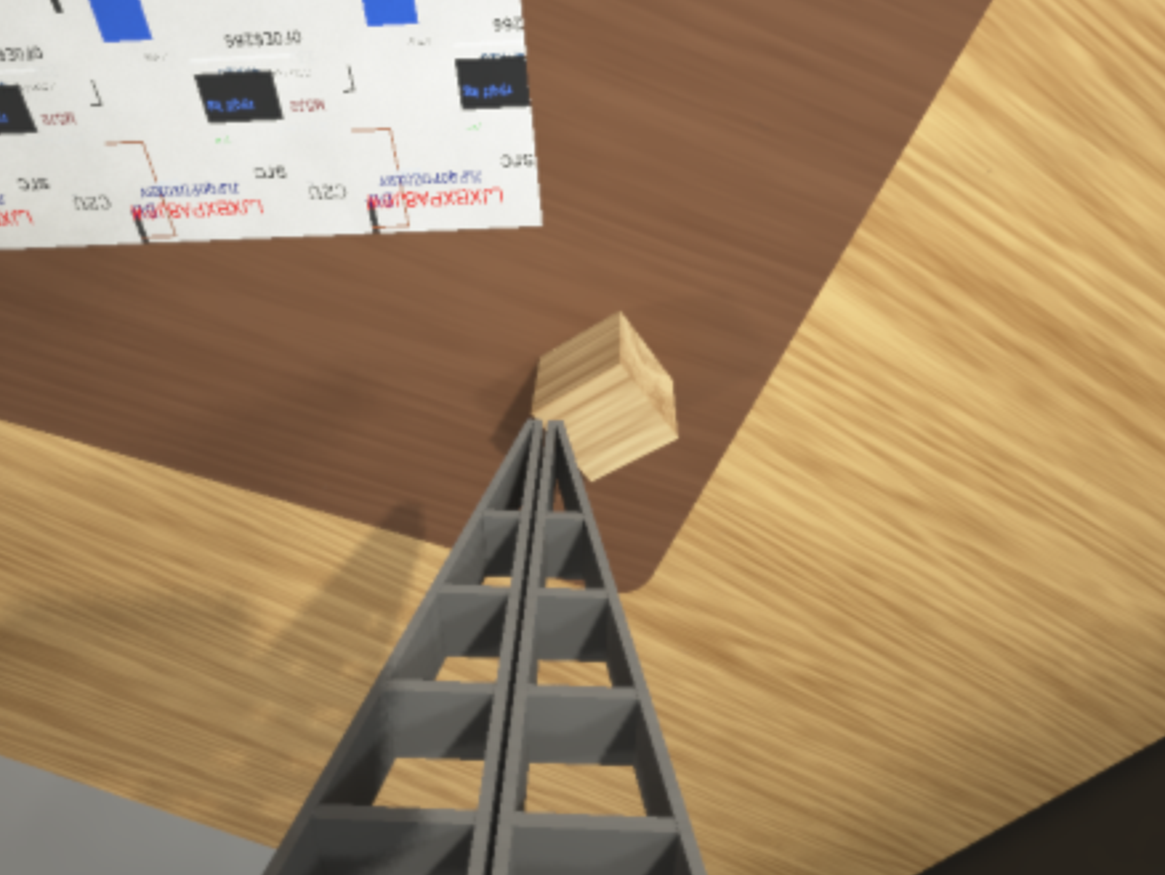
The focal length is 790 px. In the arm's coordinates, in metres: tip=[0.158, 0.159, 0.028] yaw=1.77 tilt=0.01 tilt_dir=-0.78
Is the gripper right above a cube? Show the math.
Cube: at (607, 397)
Where the gripper would land: (570, 260)
Offset right in the image ≈ 0.012 m
Offset up in the image ≈ -0.027 m
Image right, in the arm's axes = (cos(yaw), sin(yaw)) = (cos(1.77), sin(1.77)) = (-0.198, 0.980)
Image up, in the arm's axes = (-sin(yaw), cos(yaw)) = (-0.980, -0.198)
Move = offset right × image right + offset up × image up = 0.012 × (-0.198, 0.980) + (-0.027) × (-0.980, -0.198) = (0.024, 0.017) m
Target = tip + move = (0.158, 0.159) + (0.024, 0.017) = (0.182, 0.176) m
Length of the move = √(0.024² + 0.017²) = 0.029 m
Lined up (within 0.02 m)? 0.029 ≥ 0.02, so no
